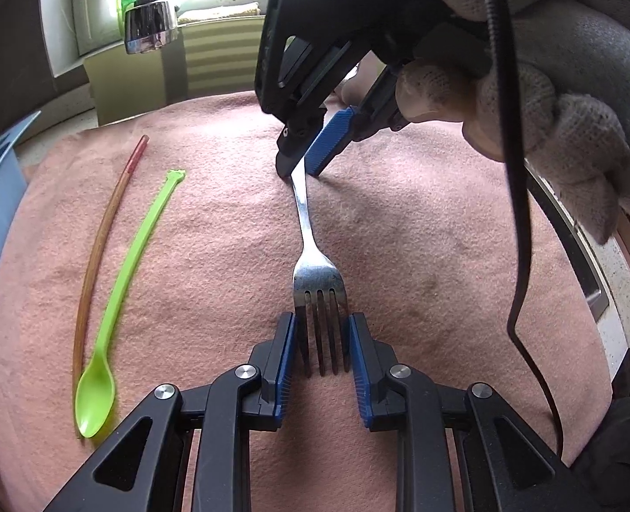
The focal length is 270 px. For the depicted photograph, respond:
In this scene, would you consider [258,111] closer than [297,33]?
No

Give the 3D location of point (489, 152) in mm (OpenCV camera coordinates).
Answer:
(61, -36, 75)

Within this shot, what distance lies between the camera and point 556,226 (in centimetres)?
23.7

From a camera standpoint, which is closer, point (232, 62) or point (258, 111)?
point (258, 111)

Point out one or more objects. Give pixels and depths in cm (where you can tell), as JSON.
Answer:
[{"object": "black cable", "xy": [522, 223]}, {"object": "pink towel", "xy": [438, 245], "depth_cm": 15.6}, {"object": "green spoon", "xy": [121, 276], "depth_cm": 12.1}, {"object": "steel fork", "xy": [317, 276], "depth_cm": 12.8}, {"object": "brown chopstick", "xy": [100, 249], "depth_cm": 12.9}]

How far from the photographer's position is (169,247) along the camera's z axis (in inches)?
5.35

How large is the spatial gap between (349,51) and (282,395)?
129 mm

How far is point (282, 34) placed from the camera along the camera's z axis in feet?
0.244

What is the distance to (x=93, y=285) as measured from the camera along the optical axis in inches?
4.62

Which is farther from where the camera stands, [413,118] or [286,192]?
[286,192]

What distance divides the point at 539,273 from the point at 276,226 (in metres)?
0.197

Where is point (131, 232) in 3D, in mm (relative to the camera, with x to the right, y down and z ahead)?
(-113, -14, 139)

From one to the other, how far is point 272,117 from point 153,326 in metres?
0.189

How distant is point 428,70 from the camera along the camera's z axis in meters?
0.069

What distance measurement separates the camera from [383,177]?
183 millimetres

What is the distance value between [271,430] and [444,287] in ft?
0.389

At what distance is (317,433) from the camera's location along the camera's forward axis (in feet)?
0.322

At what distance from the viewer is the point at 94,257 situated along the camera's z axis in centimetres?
12.5
